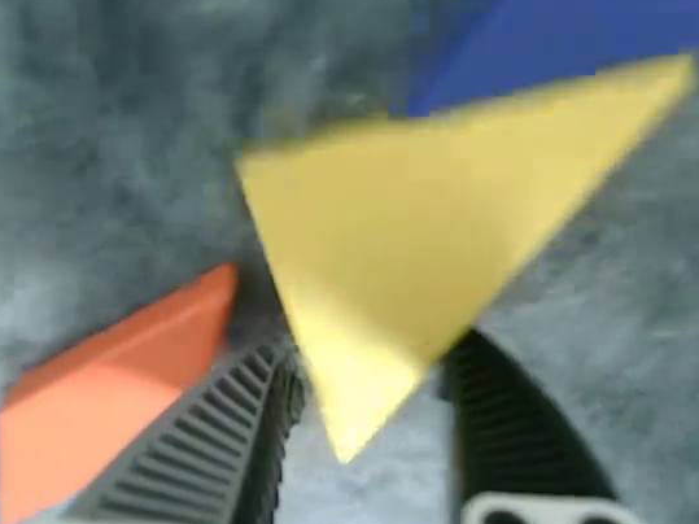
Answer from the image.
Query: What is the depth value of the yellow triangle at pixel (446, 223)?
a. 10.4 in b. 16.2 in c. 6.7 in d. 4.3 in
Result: d
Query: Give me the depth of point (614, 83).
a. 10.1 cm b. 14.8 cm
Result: a
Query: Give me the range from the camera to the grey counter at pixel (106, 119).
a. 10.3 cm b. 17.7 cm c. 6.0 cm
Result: a
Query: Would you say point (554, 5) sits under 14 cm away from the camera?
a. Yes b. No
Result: a
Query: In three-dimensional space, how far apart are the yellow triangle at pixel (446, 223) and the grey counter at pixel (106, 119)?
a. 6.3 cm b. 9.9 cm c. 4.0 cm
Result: a
